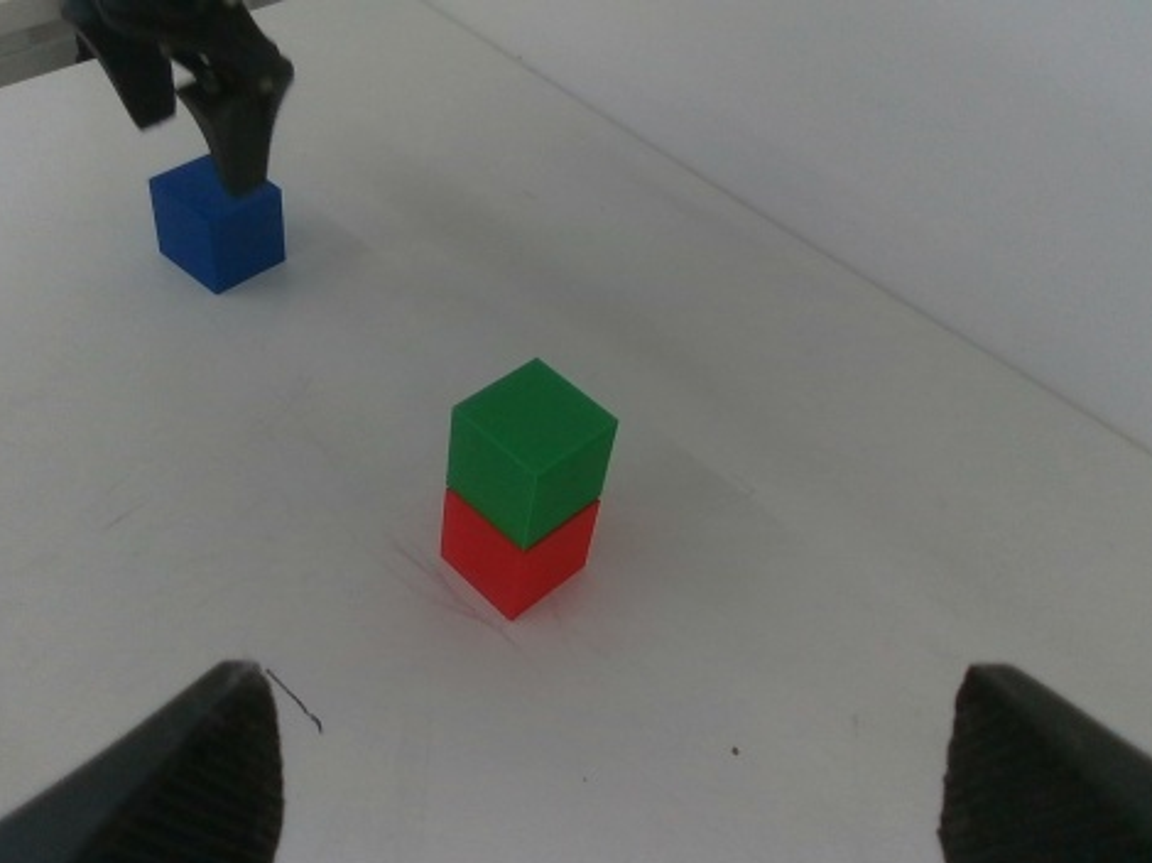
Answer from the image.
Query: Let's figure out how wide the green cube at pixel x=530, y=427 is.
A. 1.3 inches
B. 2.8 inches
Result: B
